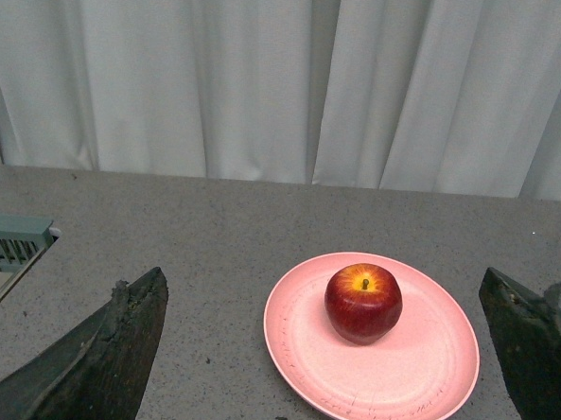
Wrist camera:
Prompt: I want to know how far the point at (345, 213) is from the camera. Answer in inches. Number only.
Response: 24.9

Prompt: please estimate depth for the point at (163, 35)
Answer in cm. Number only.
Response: 58.1

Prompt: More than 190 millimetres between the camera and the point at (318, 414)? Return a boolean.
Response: true

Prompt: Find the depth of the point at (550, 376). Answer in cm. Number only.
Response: 7.5

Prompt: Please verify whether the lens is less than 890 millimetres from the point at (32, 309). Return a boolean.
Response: true

